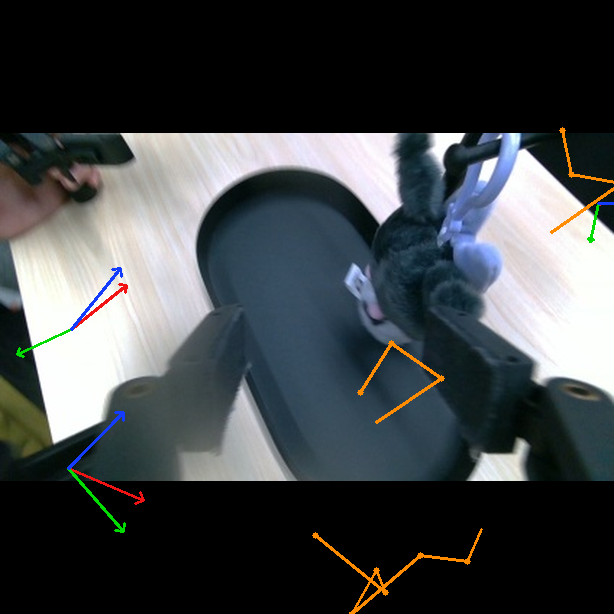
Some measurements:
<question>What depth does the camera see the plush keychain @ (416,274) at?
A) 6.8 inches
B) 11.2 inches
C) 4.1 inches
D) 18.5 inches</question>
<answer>A)</answer>
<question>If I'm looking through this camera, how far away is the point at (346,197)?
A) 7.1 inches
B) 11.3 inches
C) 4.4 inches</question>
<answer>B)</answer>
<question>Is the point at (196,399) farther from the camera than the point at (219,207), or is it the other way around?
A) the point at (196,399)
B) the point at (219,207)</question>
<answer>B)</answer>
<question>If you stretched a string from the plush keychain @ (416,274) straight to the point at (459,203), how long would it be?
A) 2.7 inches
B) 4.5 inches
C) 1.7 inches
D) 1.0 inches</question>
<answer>C)</answer>
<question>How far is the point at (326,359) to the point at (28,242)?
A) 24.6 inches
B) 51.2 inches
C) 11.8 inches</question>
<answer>C)</answer>
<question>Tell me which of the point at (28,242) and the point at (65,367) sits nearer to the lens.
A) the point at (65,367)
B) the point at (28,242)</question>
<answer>A)</answer>
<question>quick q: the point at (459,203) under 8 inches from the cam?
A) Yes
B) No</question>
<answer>A)</answer>
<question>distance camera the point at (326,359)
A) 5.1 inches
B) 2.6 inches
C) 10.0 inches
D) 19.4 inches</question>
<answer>C)</answer>
